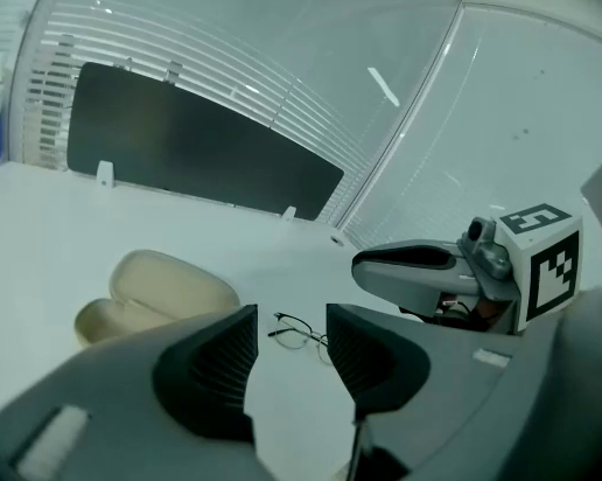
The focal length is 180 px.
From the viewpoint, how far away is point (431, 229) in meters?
0.649

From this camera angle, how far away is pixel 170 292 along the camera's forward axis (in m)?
0.199

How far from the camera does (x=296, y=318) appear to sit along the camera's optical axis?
0.323 meters

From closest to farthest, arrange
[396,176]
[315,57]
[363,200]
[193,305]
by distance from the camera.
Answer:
[193,305] < [315,57] < [396,176] < [363,200]

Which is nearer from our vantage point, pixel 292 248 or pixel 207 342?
pixel 207 342

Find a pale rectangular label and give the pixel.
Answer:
(491, 358)

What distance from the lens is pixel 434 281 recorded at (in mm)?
107

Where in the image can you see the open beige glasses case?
[159,293]

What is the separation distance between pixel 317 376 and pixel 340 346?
0.226 m

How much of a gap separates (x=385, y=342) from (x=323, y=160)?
59.3 centimetres

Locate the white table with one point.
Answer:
(96, 218)

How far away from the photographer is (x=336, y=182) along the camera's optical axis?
65.9 centimetres

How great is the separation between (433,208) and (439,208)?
25 millimetres

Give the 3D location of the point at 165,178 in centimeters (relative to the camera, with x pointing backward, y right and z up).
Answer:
(-34.6, -33.4, 14.6)

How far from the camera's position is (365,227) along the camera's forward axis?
34.00 inches

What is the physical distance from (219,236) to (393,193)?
768 millimetres

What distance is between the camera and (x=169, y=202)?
36.6 centimetres

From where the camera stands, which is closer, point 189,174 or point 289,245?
point 189,174

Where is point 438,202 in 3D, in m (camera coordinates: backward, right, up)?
(-0.626, 0.578, 0.145)

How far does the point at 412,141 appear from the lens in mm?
684
